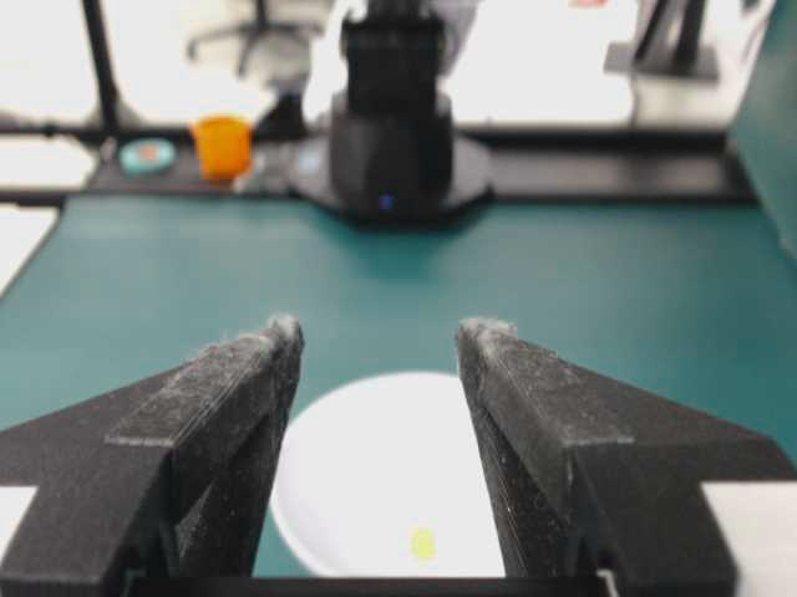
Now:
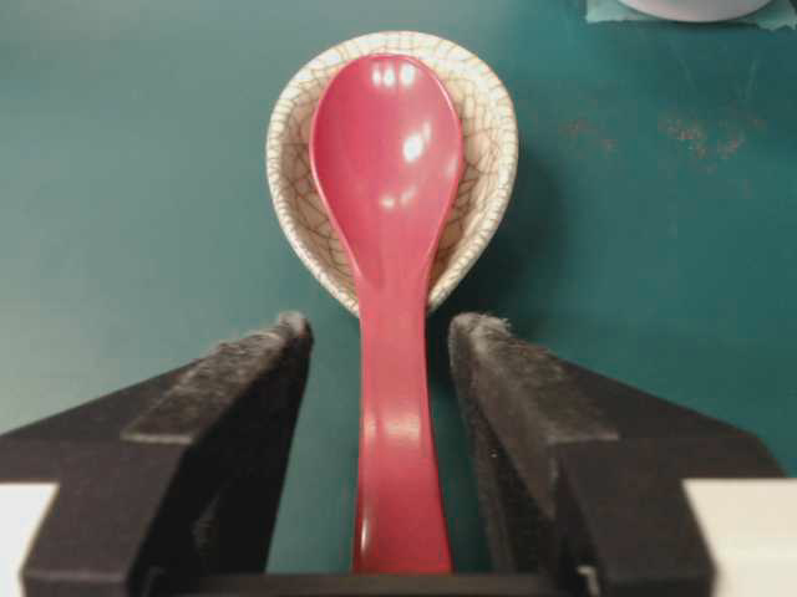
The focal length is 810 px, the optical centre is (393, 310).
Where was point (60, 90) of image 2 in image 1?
out of view
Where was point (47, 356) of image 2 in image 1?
out of view
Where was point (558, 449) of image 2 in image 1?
on the gripper
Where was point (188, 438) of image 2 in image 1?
on the gripper
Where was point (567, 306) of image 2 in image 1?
out of view
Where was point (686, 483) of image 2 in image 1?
on the gripper
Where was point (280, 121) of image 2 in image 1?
out of view
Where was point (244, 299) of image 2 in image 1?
out of view
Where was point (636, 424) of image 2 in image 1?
on the gripper
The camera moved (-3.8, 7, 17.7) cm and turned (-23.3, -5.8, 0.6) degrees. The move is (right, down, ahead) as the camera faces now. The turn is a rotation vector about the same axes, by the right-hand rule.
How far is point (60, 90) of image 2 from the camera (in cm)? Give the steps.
Same point in image 1: out of view, so can't triangulate
Depth by eye ≈ 25.6 cm
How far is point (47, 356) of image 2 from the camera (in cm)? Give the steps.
Same point in image 1: out of view, so can't triangulate
Depth by eye ≈ 20.3 cm
